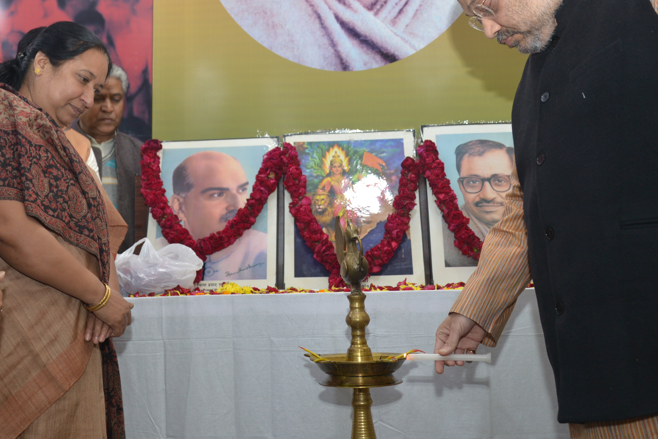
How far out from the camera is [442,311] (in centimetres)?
273

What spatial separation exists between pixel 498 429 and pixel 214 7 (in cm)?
234

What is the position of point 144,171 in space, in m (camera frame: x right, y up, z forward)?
(-0.83, 0.22, 3.26)

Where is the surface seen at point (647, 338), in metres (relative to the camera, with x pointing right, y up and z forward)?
(0.65, -0.24, 1.62)

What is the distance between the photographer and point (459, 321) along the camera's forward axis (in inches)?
87.8

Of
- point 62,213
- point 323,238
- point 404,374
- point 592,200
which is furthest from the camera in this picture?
point 323,238

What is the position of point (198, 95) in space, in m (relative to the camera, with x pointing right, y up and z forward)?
(-0.64, 0.61, 3.58)

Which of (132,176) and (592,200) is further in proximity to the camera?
(132,176)

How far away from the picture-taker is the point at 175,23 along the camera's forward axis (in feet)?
11.9

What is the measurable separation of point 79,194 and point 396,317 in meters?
1.20

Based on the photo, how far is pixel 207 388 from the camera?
267 cm

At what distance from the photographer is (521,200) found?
2.22m

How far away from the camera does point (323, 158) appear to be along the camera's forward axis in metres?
3.33

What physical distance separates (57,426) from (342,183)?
164 cm

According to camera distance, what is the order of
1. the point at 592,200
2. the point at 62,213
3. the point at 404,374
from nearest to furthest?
the point at 592,200 < the point at 62,213 < the point at 404,374

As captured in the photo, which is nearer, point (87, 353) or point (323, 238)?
point (87, 353)

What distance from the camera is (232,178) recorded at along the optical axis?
10.9 ft

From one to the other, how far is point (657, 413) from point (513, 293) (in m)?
0.66

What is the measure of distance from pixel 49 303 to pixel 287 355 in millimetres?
897

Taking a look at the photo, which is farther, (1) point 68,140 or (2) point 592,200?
(1) point 68,140

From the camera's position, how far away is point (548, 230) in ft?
6.02

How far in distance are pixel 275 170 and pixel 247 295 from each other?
74 cm

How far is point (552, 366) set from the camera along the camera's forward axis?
1.95 meters
